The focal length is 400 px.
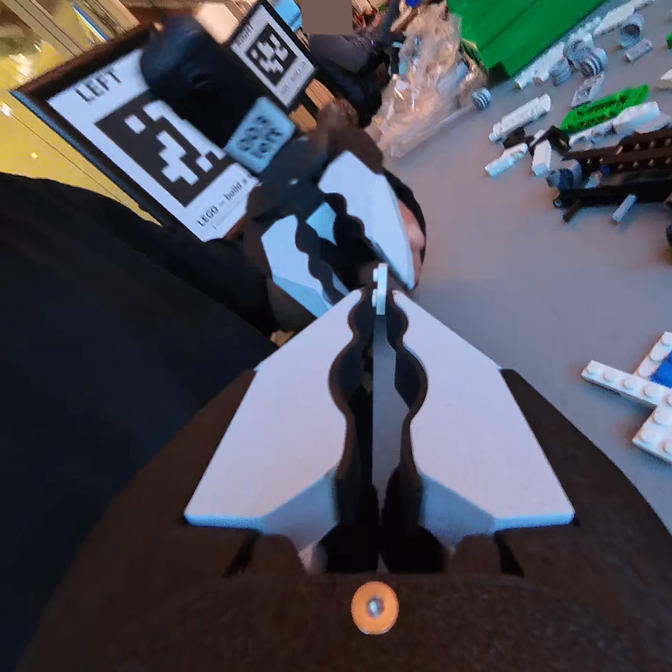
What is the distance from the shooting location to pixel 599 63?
0.307 m

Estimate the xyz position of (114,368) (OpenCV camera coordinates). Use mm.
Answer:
(-128, 19, 253)

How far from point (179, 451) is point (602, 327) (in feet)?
0.594

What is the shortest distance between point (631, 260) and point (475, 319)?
8.8 cm

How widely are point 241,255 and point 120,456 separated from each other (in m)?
0.258

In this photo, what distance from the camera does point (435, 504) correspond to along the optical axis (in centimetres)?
6.7

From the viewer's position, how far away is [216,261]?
39.8cm

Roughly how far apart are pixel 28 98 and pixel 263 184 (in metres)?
0.494

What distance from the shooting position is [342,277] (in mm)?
247

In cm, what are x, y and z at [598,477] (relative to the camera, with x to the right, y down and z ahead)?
(4.7, 2.5, 6.5)

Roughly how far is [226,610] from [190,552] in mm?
14

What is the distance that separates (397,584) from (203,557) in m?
0.029

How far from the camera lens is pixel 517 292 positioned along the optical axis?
0.227m

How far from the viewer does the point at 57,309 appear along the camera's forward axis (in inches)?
10.19

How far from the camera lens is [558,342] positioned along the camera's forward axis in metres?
0.184

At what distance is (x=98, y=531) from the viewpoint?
0.068 metres

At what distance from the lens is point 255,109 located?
0.233 m

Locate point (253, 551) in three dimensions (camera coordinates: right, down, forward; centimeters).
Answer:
(-1.2, 3.3, 6.2)
